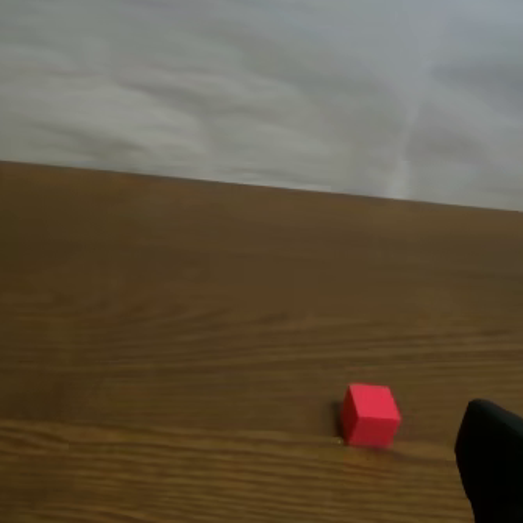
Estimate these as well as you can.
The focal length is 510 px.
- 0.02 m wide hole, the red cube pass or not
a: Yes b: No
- b
